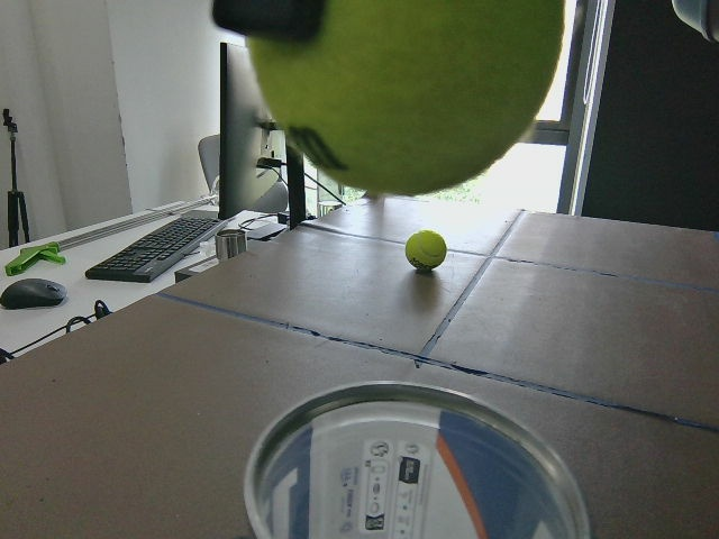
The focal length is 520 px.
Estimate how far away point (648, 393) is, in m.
0.53
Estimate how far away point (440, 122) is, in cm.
11.8
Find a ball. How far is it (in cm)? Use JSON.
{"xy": [404, 79], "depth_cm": 11.3}
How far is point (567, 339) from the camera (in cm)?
64.0
